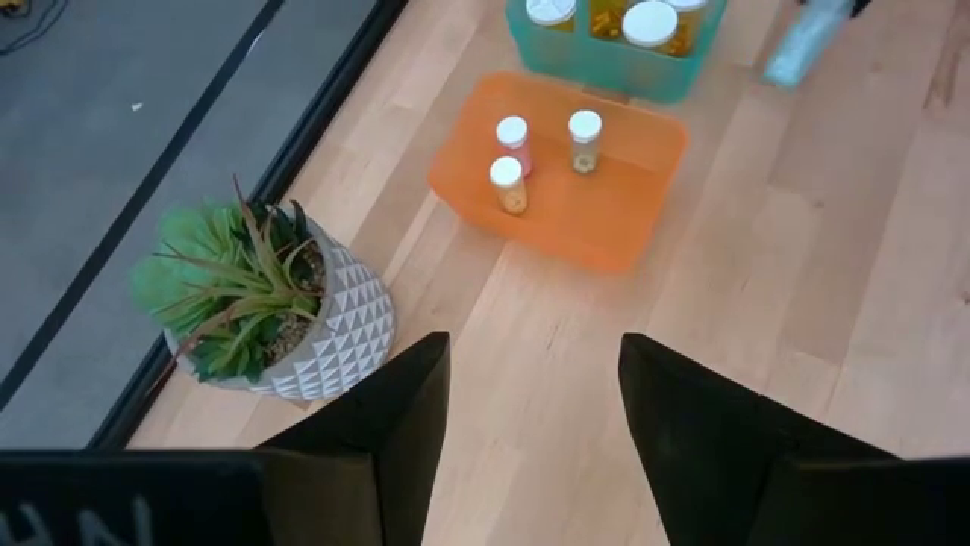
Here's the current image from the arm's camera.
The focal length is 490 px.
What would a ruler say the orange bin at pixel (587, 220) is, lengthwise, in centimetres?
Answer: Best guess, 19.6 centimetres.
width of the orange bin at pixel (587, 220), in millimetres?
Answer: 135 millimetres wide.
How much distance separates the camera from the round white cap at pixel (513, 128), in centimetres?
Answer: That's 41.6 centimetres.
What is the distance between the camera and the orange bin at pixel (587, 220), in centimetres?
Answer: Roughly 44.5 centimetres from the viewpoint.
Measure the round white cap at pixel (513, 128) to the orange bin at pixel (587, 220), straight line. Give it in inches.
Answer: It comes to 4.2 inches.
